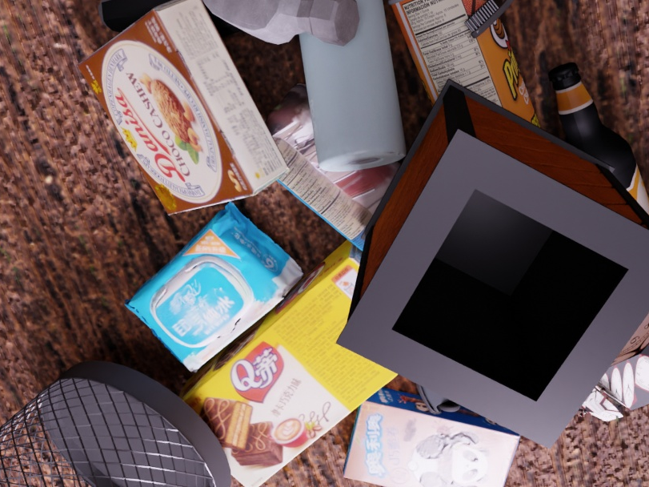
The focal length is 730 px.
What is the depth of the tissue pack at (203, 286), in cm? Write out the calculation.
Opposite edges: (160, 342), (269, 237)
Real span ≈ 13.2 cm
Span in the image = √((269 − 160)² + (342 − 237)²) = 151 px
Depth = focal length × real span / span in the image = 730 × 13.2 / 151 = 63.8 cm
